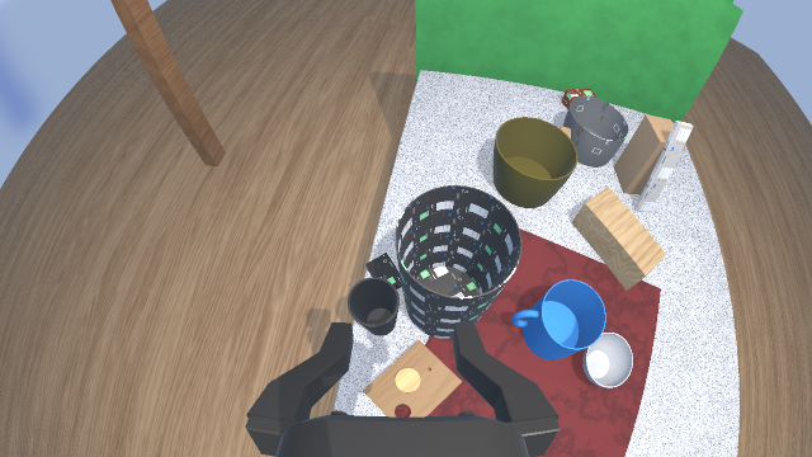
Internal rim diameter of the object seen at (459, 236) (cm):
12.5
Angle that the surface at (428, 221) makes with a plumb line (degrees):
1
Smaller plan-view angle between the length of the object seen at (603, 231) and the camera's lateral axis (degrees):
59
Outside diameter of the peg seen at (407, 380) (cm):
3.4
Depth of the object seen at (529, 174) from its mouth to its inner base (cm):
9.4
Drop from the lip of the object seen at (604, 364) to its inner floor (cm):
4.1
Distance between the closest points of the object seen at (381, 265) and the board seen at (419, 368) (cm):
8.7
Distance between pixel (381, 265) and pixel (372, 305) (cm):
6.5
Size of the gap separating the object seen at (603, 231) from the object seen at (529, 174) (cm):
4.8
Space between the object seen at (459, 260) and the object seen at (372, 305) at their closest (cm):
0.6
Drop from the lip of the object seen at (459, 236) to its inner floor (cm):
20.1
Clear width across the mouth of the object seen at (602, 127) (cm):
13.5
